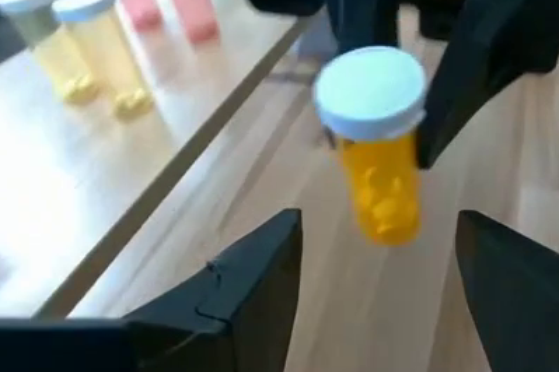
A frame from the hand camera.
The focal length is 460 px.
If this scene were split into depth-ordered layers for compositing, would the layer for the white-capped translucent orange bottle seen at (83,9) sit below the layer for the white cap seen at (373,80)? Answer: yes
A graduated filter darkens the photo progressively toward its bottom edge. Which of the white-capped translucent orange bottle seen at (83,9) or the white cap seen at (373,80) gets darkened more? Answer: the white cap
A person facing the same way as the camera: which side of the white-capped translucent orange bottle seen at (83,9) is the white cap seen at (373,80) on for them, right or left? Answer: right
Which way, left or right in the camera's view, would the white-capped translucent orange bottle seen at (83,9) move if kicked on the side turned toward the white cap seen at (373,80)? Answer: left
